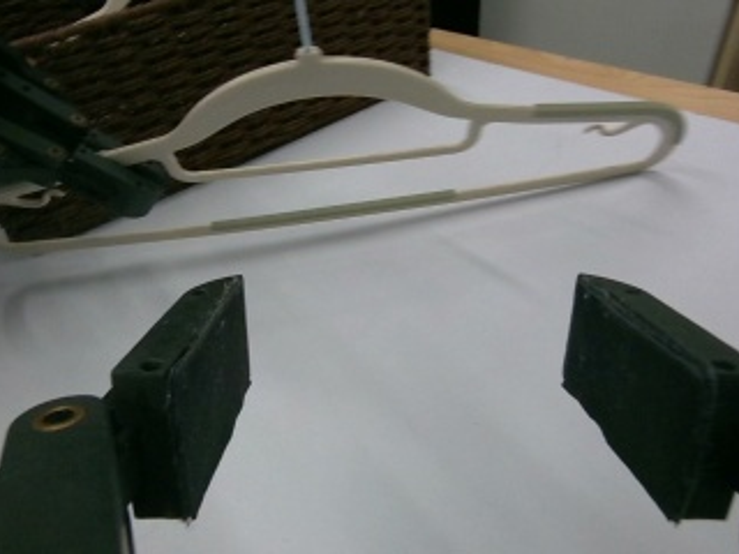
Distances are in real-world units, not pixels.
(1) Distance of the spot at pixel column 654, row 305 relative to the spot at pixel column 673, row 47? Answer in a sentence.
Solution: The direct distance between the spot at pixel column 673, row 47 and the spot at pixel column 654, row 305 works out to 147.9 centimeters.
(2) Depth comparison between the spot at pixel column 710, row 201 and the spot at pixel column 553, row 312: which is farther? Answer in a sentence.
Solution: Between the spot at pixel column 710, row 201 and the spot at pixel column 553, row 312, the object deeper in the scene is the spot at pixel column 710, row 201.
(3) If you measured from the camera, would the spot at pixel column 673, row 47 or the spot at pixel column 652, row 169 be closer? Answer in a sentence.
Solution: Between the spot at pixel column 652, row 169 and the spot at pixel column 673, row 47, the nearer to the camera turns out to be the spot at pixel column 652, row 169.
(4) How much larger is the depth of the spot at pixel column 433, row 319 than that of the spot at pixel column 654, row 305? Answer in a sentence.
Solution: Measured from the camera, the spot at pixel column 433, row 319 sits behind the spot at pixel column 654, row 305 by 15.7 centimeters.
